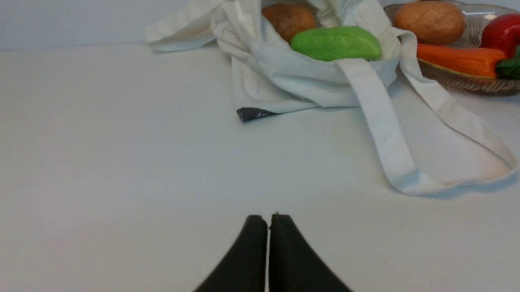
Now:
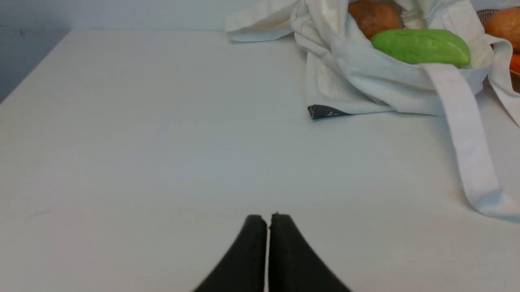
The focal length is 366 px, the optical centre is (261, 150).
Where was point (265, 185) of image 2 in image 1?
[199, 195]
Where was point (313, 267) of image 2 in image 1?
on the gripper
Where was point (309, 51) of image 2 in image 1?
[233, 56]
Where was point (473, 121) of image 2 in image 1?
[385, 109]
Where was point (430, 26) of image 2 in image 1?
[343, 23]
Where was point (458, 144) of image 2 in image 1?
[375, 132]
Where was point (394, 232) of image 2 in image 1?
[326, 222]
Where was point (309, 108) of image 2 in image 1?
[238, 111]
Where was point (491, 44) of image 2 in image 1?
[398, 36]
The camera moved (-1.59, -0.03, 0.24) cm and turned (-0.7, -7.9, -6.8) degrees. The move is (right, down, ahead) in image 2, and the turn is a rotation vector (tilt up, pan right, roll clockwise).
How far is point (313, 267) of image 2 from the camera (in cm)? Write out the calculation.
Match in image 1: it moves with the camera, so can't triangulate
Estimated depth: about 8.2 cm
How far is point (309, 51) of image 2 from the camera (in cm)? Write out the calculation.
Match in image 1: (233, 56)
Lens distortion: small
Without the rotation = (233, 56) rotated by (0.7, 7.9, 6.8) degrees = (295, 51)
Disparity in x = 295 - 309 = -14 px
Pixels from centre = 295 - 261 = 34 px
Depth = (focal length * move right - pixels from centre * move ahead) / disparity = (366 * (-1.59) - 34 * 0.24) / (-14) = (-581.94 - 8.16) / (-14) = -590.1 / (-14) = 42.1 cm
